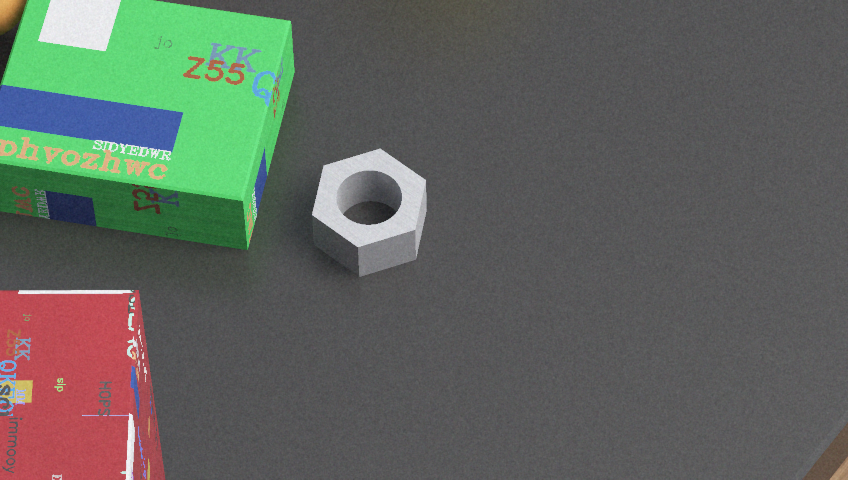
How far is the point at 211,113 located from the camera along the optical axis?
114.2 centimetres

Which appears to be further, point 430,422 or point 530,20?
point 530,20

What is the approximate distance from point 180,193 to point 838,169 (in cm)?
20.7

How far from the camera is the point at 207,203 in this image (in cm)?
113.0

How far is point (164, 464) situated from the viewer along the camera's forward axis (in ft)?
3.632

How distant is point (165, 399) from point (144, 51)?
4.44 inches

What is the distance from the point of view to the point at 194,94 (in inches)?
45.12

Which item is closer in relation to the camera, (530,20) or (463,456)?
(463,456)

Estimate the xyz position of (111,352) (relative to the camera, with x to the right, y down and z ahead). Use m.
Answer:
(-0.082, 0.029, 0.974)

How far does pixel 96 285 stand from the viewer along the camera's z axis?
1.142 m

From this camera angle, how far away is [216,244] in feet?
3.768

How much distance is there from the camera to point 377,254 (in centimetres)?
113.6

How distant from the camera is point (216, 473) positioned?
1.105 metres

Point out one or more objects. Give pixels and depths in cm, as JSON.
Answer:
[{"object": "nut", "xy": [364, 186], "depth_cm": 115.1}]

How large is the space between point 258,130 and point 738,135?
0.153m

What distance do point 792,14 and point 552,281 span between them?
0.422 ft

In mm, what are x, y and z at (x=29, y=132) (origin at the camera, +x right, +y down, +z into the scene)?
(-121, -33, 1139)
